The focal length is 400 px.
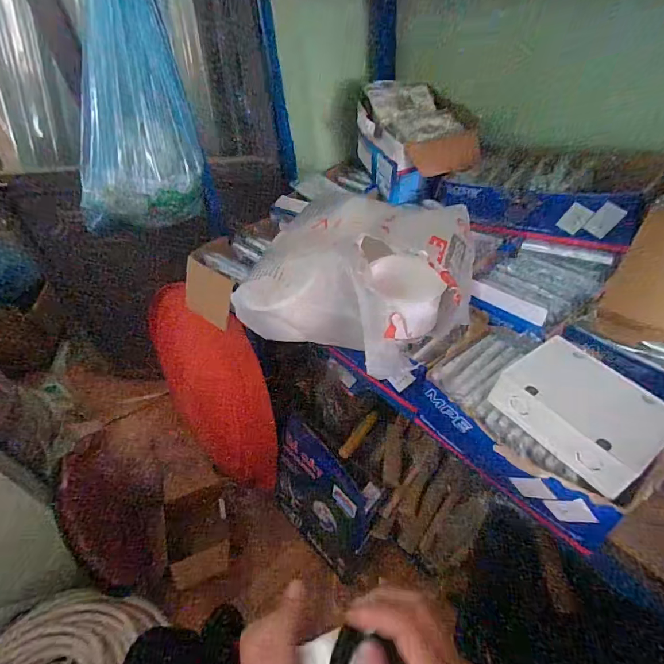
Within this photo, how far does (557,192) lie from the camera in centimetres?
55.3

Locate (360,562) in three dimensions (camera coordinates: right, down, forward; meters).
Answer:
(0.064, 0.518, 0.901)

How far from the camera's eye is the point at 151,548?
1.027m

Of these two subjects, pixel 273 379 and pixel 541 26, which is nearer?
pixel 541 26

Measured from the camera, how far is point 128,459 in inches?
41.75

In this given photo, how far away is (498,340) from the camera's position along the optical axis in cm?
49.9

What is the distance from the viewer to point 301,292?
0.455m

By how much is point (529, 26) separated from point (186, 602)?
1.419 metres

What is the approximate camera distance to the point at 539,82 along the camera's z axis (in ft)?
2.311

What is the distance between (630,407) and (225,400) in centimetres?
102.5

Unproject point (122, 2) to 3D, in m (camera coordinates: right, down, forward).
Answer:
(-0.241, -0.378, 0.460)

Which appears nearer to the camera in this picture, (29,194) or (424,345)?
(424,345)

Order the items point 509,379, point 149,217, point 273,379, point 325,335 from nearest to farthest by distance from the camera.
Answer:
point 509,379
point 325,335
point 149,217
point 273,379

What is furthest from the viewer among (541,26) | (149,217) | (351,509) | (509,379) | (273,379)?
(273,379)

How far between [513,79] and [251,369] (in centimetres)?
94.2

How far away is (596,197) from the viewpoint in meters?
0.520

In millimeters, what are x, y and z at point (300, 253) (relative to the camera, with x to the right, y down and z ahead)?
(-40, -98, 502)

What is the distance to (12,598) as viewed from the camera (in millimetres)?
877

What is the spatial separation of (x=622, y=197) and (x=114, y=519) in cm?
122.0

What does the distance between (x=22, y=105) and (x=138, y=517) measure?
1120mm

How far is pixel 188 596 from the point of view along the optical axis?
101.3 cm

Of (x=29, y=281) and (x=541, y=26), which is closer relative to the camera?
(x=541, y=26)

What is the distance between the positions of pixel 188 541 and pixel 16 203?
1.008 m
